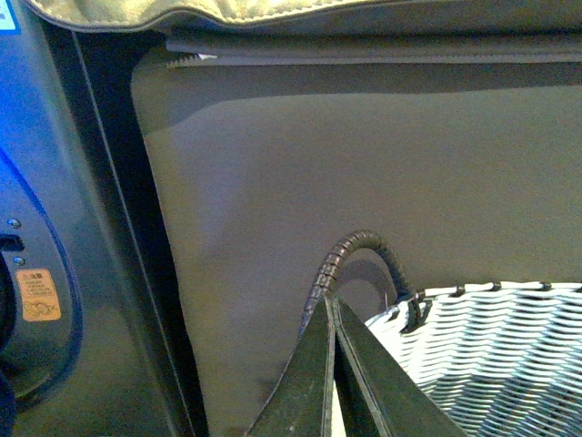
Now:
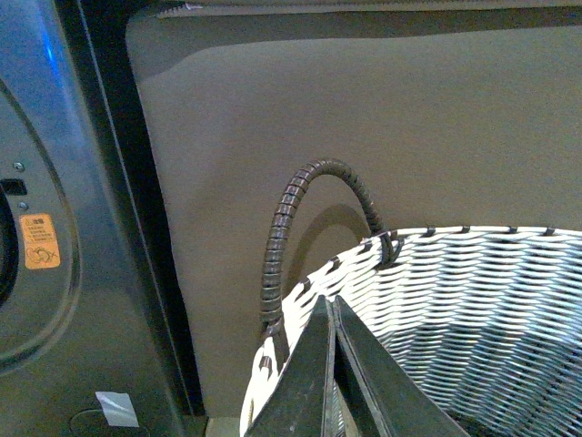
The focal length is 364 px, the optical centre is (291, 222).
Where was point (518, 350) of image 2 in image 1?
[543, 401]
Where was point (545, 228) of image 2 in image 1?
[579, 285]
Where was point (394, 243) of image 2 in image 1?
[421, 305]
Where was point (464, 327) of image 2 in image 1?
[487, 378]
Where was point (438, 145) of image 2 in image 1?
[471, 202]
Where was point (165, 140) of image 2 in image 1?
[173, 194]
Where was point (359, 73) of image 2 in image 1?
[389, 129]
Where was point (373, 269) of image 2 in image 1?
[399, 332]
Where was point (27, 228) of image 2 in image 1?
[25, 283]
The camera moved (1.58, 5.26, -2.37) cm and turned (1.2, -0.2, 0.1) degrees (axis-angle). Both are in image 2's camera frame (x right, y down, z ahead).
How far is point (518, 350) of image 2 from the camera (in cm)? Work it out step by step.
Same point in image 1: (543, 401)
Lens distortion: small
With the camera's turn undone = (543, 401) rotated by (-1.2, 0.2, -0.1) degrees = (548, 411)
Disparity in y = 411 − 350 = 61 px
Pixels from centre = 411 − 222 = 189 px
Depth = (focal length × move down − pixels from centre × move ahead) / disparity = (364 × 5.26 − 189 × (-2.37)) / 61 = (1914.64 − (-447.93)) / 61 = 2362.57 / 61 = 38.7 cm
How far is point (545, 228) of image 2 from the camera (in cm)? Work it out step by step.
Same point in image 1: (579, 285)
Lens distortion: small
With the camera's turn undone = (579, 285) rotated by (-1.2, 0.2, -0.1) degrees = (582, 293)
Disparity in y = 293 − 228 = 65 px
Pixels from centre = 293 − 222 = 71 px
Depth = (focal length × move down − pixels from centre × move ahead) / disparity = (364 × 5.26 − 71 × (-2.37)) / 65 = (1914.64 − (-168.27)) / 65 = 2082.91 / 65 = 32.0 cm
